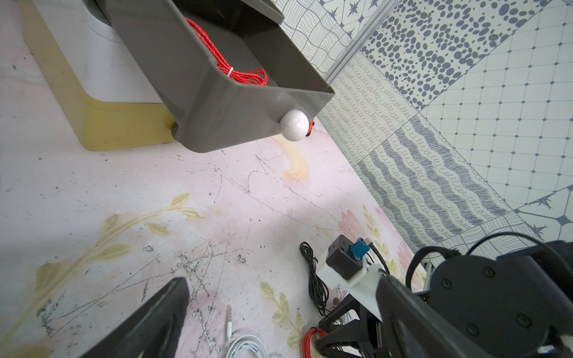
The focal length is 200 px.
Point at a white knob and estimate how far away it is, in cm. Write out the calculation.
Position in the image: (293, 123)
Opposite edges: (283, 136), (305, 115)
Apparent span = √((305 - 283)² + (136 - 115)²) = 30 px
Real span ≈ 2.8 cm
Depth = focal length × real span / apparent span = 200 × 2.8 / 30 = 18.7 cm
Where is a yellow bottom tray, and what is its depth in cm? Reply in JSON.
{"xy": [110, 126], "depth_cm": 22.2}
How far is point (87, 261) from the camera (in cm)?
18.3
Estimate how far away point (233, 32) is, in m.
0.303
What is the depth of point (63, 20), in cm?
18.1
